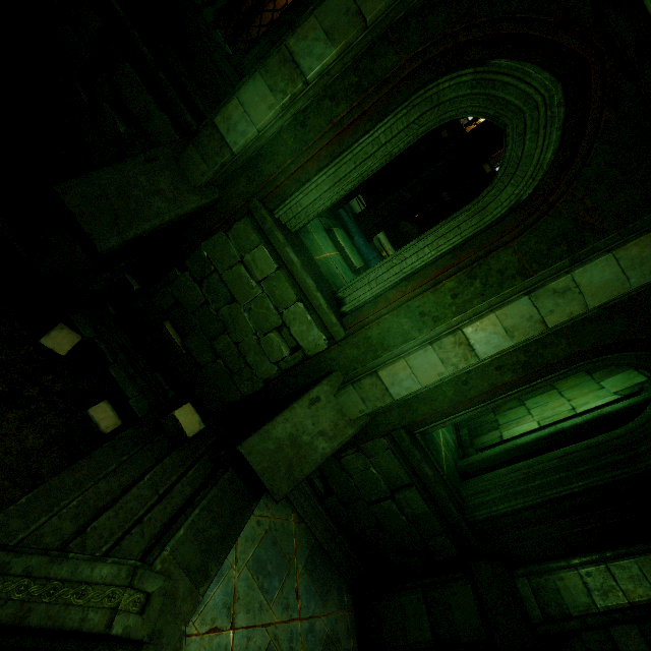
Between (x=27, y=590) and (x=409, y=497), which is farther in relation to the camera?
(x=409, y=497)

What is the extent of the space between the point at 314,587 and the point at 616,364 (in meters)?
5.46

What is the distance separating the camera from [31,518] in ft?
11.5

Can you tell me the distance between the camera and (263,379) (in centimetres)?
529

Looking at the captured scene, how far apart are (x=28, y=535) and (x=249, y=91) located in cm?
547

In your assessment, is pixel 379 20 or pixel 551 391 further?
pixel 551 391

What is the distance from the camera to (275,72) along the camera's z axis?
3.89 m

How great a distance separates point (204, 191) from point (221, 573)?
4.93 m

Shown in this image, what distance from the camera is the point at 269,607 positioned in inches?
165

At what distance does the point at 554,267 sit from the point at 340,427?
3.44m

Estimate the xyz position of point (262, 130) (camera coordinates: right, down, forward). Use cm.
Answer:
(-80, -250, 418)

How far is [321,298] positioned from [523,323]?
2608 mm

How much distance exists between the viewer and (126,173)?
4.27 metres

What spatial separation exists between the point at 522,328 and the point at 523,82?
9.24ft

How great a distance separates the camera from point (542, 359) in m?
4.12

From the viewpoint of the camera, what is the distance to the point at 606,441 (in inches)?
189

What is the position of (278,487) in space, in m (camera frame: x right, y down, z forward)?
(-0.64, 2.19, 4.39)

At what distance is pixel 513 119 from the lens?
4051 mm

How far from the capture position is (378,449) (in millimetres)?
5223

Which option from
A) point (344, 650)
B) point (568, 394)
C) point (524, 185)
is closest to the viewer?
point (524, 185)

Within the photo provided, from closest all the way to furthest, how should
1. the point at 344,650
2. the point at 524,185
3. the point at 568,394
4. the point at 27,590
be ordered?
the point at 27,590, the point at 524,185, the point at 344,650, the point at 568,394

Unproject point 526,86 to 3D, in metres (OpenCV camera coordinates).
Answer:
(2.30, -2.73, 3.73)

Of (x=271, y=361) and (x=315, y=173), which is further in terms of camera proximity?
(x=271, y=361)
